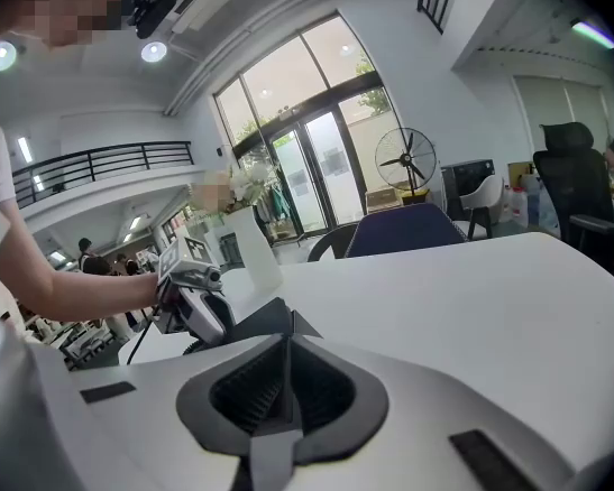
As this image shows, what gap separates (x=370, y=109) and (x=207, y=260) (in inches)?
145.39

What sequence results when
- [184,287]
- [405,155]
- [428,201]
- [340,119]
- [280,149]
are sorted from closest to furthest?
[184,287]
[405,155]
[428,201]
[340,119]
[280,149]

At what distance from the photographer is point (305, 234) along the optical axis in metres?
3.96

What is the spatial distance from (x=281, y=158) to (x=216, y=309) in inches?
153.93

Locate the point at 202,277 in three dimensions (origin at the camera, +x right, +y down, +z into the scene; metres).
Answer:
(-0.161, 0.049, 0.231)

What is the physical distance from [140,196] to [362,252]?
4709 mm

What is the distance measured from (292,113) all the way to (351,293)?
3.87 meters

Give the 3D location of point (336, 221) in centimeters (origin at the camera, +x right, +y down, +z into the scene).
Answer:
(62.9, -52.0, 364.5)

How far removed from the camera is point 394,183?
228.2cm

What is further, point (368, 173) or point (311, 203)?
point (311, 203)

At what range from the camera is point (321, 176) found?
134.27 inches

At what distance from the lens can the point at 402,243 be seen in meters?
0.55

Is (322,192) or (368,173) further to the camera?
(322,192)

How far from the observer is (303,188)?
363.4cm

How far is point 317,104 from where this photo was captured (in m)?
2.79

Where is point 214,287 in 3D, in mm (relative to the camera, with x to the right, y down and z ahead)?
(-148, 68, 246)

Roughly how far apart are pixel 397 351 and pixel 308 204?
3.69 m

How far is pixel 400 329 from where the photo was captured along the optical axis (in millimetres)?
221

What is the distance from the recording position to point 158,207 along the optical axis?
407.9cm

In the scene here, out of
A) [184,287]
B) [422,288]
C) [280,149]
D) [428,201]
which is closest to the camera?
[184,287]

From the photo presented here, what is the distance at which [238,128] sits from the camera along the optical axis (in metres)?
3.56

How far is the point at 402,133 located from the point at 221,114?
4.21 m

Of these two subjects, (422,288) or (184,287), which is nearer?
(184,287)
